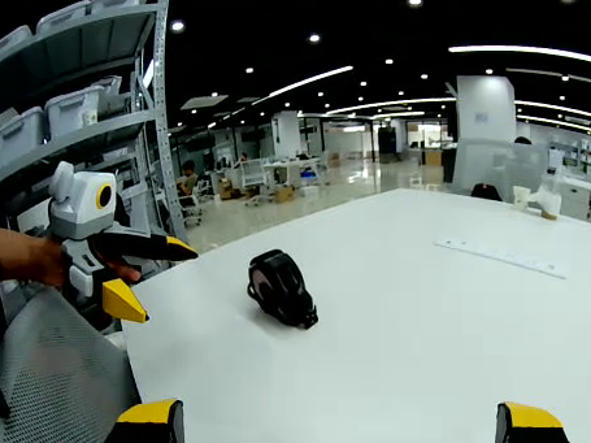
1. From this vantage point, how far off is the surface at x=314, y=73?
around 474.0 cm
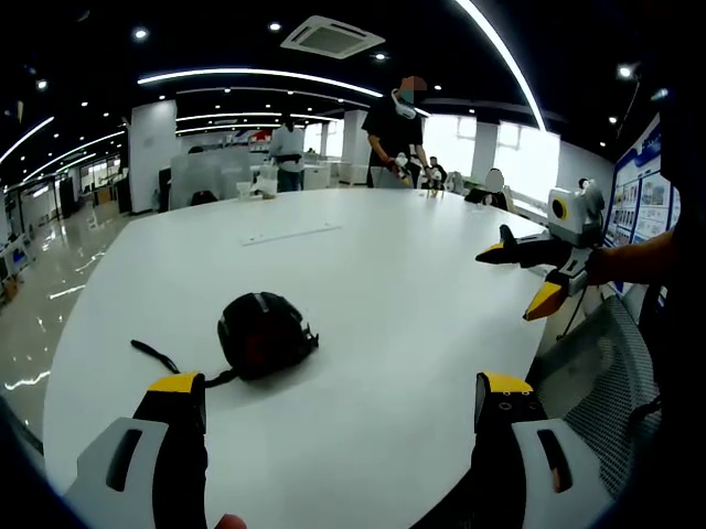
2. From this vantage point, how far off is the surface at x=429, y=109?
around 518.8 cm
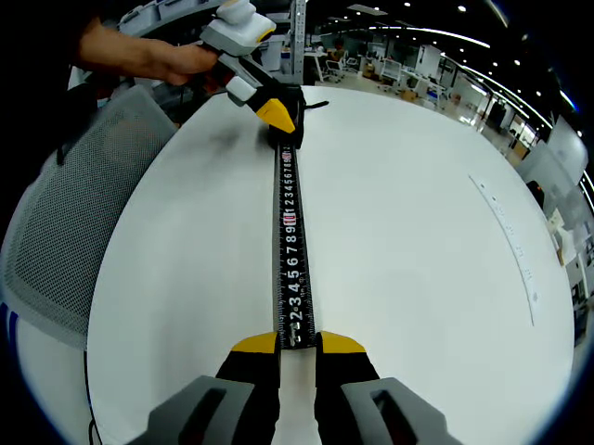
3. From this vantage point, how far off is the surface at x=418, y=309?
around 13.7 cm
